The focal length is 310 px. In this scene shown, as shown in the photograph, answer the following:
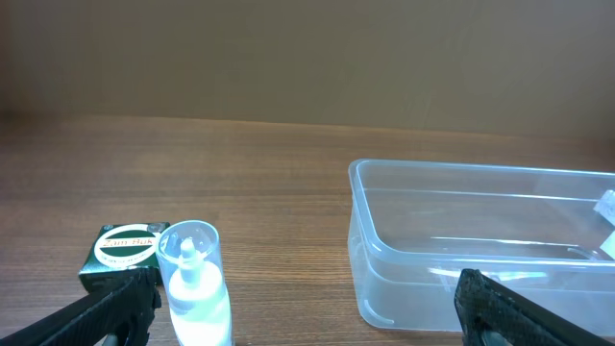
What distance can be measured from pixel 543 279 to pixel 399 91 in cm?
43.5

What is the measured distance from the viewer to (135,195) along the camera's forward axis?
1.293 feet

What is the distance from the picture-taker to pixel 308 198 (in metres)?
0.416

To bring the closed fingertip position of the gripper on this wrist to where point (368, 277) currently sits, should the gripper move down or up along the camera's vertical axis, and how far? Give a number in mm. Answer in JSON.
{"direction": "down", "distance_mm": 48}

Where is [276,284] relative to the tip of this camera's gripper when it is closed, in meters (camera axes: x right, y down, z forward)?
(-0.030, 0.071, 0.202)

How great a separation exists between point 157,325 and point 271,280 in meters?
0.102

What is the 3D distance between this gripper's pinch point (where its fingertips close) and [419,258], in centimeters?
14.6

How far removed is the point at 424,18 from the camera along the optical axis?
1.715 feet

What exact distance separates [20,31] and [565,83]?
974 millimetres

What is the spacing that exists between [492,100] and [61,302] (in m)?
0.718

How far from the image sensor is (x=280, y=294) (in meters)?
0.287

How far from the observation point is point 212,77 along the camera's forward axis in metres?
0.561

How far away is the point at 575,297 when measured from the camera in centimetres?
24.1

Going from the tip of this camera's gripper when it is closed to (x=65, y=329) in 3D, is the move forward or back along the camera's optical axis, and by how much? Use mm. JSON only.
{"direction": "back", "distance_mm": 34}

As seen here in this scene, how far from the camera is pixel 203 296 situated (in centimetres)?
15.3

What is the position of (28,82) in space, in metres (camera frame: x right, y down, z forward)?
(-0.499, -0.164, 0.550)

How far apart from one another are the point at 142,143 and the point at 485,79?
627 millimetres

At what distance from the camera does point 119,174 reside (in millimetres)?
431

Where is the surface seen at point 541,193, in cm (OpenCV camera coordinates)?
(25.8, 2.2, 34.3)

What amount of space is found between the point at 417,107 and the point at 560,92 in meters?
0.286

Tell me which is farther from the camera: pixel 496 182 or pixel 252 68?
pixel 252 68

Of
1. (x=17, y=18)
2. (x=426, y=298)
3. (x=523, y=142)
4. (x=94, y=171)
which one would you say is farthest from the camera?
(x=523, y=142)

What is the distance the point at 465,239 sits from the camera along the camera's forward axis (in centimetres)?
37.0

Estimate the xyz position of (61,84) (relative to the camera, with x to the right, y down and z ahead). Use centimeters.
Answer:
(-44.3, -16.2, 55.5)

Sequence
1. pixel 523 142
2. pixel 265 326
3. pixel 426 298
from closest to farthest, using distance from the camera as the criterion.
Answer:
pixel 426 298 → pixel 265 326 → pixel 523 142

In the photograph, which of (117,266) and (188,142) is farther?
(188,142)

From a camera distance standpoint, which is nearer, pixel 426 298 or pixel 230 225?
pixel 426 298
